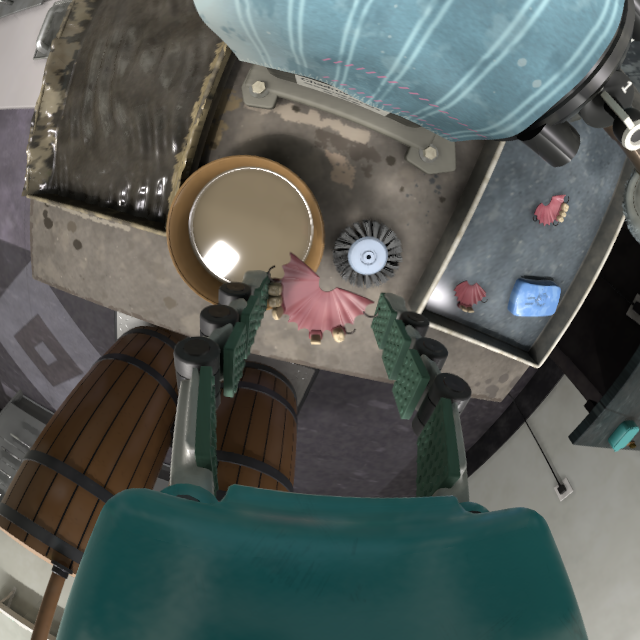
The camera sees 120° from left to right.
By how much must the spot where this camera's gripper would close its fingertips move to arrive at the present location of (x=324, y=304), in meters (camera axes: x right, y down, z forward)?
(0.001, -0.006, 0.015)

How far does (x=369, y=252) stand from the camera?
0.837 ft

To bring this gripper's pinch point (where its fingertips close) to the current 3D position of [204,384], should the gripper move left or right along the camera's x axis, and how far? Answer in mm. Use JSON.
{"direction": "left", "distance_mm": 33}

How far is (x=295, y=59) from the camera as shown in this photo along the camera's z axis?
0.340ft

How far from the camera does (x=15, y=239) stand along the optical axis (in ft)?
3.15

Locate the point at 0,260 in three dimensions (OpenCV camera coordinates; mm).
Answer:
(-1775, -331, 1005)

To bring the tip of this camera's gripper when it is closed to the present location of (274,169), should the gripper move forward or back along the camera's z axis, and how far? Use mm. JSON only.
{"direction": "forward", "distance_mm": 47}

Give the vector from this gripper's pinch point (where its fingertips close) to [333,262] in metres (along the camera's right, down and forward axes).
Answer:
(0.010, -0.049, 0.120)

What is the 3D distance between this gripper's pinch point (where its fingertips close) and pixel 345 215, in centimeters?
13.7

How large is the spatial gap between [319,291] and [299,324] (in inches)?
0.84

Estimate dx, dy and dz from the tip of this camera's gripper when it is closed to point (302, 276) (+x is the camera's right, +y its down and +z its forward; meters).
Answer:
(-0.011, -0.020, 0.007)

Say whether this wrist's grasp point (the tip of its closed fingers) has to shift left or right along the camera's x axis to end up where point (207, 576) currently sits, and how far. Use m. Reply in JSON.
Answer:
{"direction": "left", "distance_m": 0.016}

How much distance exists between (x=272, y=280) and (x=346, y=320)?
0.149 feet

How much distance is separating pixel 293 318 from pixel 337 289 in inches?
1.12

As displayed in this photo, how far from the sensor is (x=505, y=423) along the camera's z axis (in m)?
1.46

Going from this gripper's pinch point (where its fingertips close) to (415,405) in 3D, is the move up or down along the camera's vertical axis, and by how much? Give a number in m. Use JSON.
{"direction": "down", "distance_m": 0.034}

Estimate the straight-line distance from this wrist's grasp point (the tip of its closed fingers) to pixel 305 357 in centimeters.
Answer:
18.2

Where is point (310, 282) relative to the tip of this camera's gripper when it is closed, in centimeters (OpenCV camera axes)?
(-0.7, -1.8, 0.9)

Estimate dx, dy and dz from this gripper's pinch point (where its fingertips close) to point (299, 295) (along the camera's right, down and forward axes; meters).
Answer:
(-0.013, -0.011, 0.012)

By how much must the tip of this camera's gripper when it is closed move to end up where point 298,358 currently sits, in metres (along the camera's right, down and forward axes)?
(-0.025, 0.043, 0.177)
